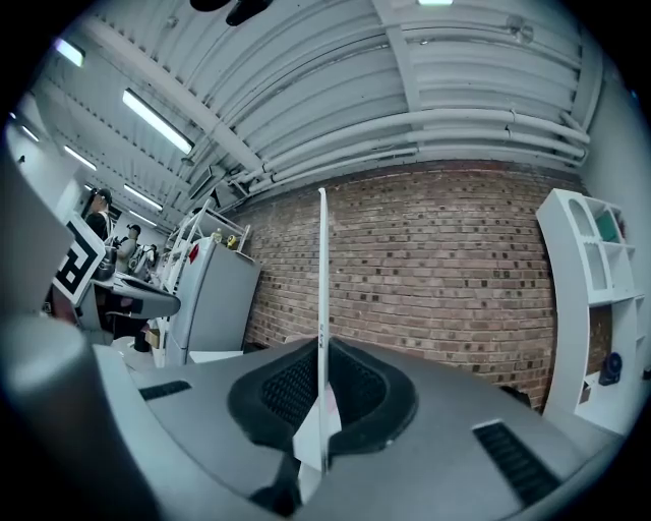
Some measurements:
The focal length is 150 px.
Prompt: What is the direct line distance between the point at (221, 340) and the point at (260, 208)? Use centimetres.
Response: 176 centimetres

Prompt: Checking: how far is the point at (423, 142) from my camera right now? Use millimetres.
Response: 979 millimetres

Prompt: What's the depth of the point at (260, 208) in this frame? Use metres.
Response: 2.06 metres

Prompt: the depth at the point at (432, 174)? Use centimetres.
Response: 105 centimetres

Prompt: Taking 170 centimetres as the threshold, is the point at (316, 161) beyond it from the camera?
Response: nope

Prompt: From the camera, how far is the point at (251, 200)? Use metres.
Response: 2.32 metres

